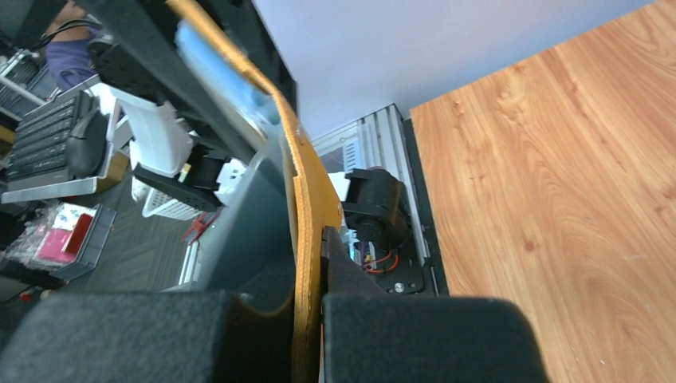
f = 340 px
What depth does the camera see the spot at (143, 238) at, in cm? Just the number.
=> 276.3
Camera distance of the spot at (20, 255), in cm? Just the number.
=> 291.0
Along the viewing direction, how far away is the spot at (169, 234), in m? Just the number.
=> 2.582
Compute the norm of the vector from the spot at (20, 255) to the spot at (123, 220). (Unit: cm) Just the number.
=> 81.9
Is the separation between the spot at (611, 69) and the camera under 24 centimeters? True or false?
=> false
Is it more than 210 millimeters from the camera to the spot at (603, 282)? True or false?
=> true
